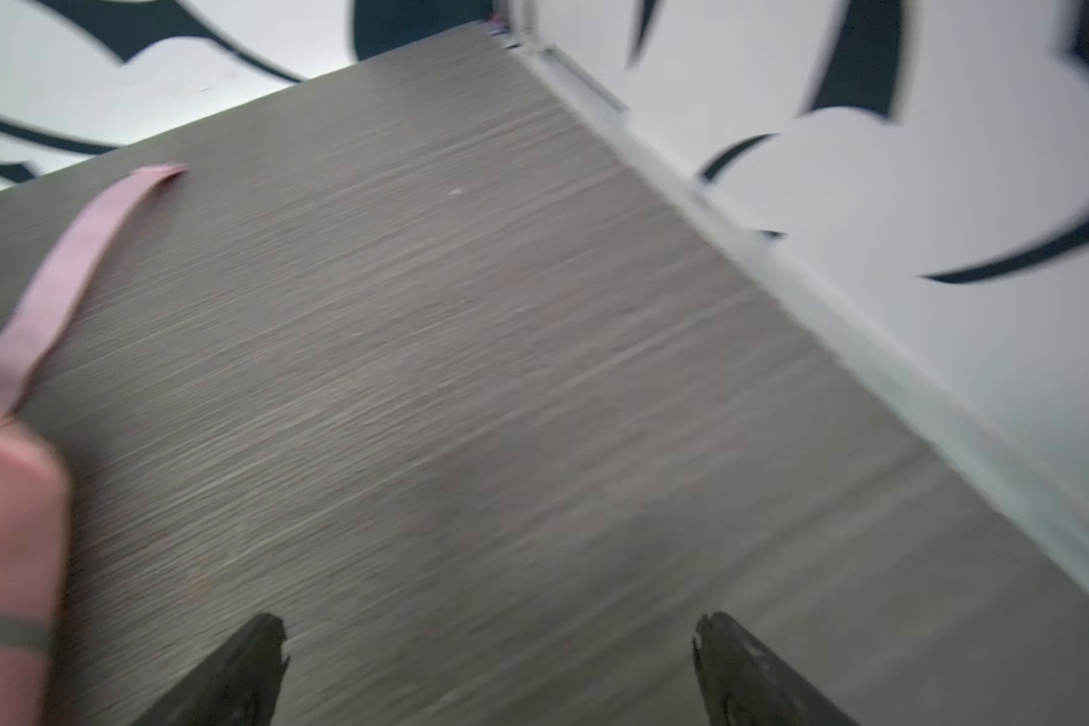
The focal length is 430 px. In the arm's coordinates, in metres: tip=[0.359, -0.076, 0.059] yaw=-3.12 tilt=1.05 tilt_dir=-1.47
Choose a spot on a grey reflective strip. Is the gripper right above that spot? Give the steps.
Grey reflective strip: at (31, 636)
Where the gripper would land: (515, 648)
Offset right in the picture ≈ -0.153 m
Offset up in the picture ≈ 0.005 m
Picture right, in the arm's axes = (cos(yaw), sin(yaw)) = (cos(-3.12), sin(-3.12)) = (-1.000, -0.022)
Picture up, in the arm's axes = (-sin(yaw), cos(yaw)) = (0.022, -1.000)
Move = offset right · picture right + offset up · picture up = -0.153 · (-1.000, -0.022) + 0.005 · (0.022, -1.000) = (0.153, -0.002) m
New position = tip + move = (0.359, -0.076) + (0.153, -0.002) = (0.512, -0.078) m
Distance to move = √(0.153² + (-0.002)²) = 0.153 m
Lined up (within 0.02 m)? 0.153 ≥ 0.02, so no
